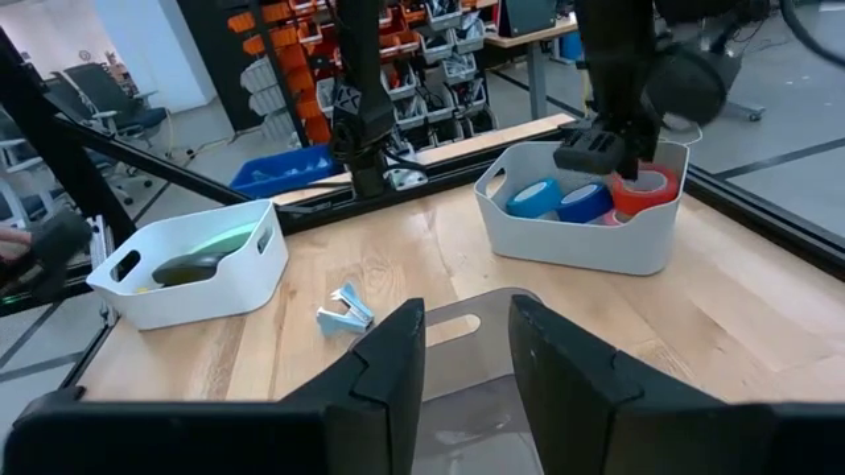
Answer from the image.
Does the red roll at (650, 191) lie on the left-hand or right-hand side of the gripper?
A) right B) left
Answer:
A) right
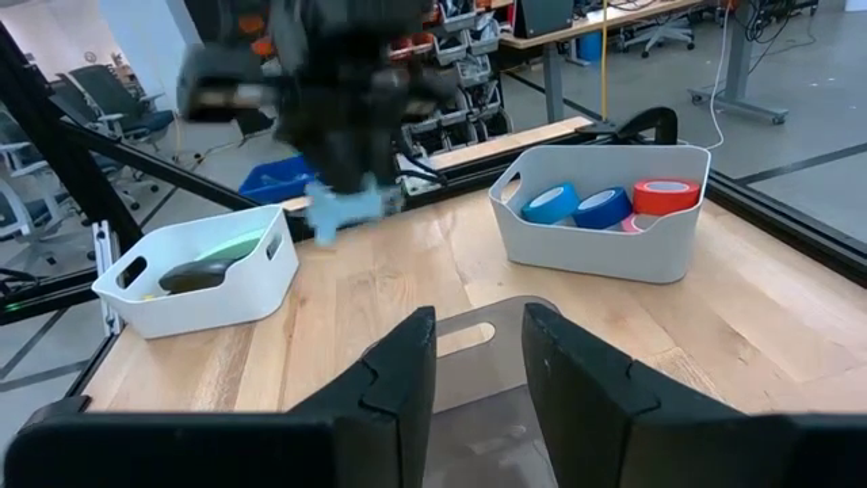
Does the blue tape roll at (606, 208) lie on the left-hand or right-hand side of the gripper?
A) left B) right
Answer:
B) right
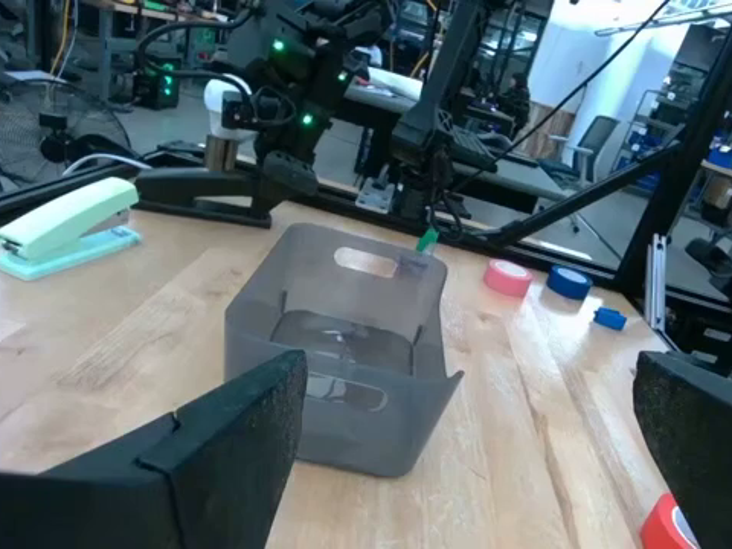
Does the stapler at (72, 231) lie on the left-hand or right-hand side of the gripper?
A) right B) left
Answer:
B) left
